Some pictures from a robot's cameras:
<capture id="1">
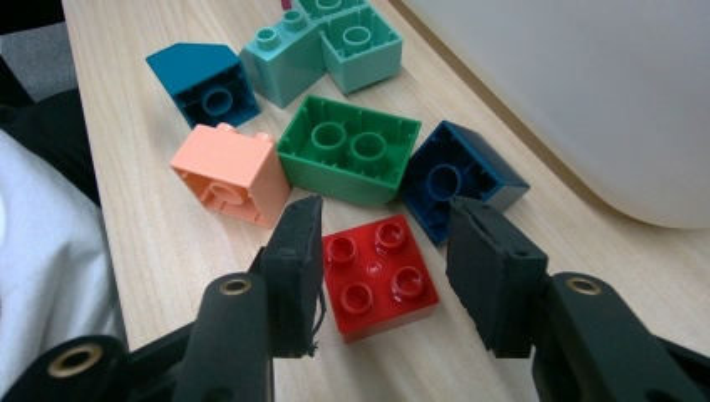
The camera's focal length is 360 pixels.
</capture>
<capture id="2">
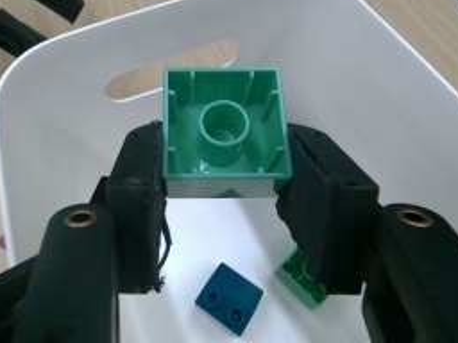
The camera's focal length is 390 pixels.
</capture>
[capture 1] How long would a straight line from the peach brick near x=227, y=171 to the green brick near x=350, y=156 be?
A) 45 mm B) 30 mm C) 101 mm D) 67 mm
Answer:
A
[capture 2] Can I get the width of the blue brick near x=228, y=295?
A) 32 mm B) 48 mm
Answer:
A
